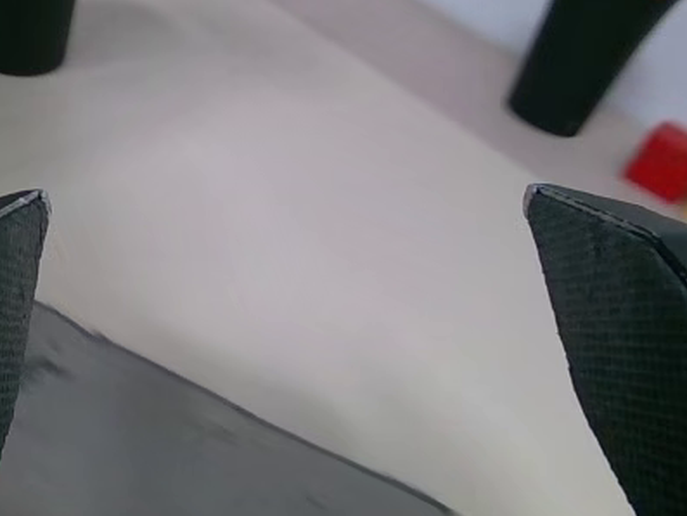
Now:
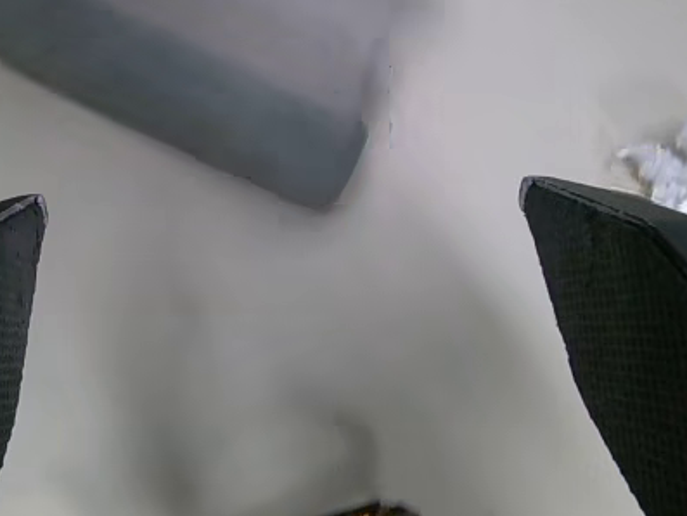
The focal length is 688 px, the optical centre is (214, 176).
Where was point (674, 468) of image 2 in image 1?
on the gripper
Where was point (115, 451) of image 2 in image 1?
out of view
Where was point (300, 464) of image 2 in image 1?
out of view
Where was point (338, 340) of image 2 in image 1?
out of view
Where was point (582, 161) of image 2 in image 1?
out of view
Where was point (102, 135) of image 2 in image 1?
out of view
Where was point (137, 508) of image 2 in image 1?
out of view
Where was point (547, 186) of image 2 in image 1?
on the gripper
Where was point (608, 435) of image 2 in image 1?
on the gripper
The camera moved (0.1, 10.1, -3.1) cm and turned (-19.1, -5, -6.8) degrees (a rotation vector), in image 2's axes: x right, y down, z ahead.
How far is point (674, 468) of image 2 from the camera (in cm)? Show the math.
In image 1: it moves with the camera, so can't triangulate
Estimated depth ≈ 6.7 cm
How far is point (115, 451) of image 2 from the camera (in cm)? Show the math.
In image 1: out of view, so can't triangulate
Estimated depth ≈ 15.4 cm
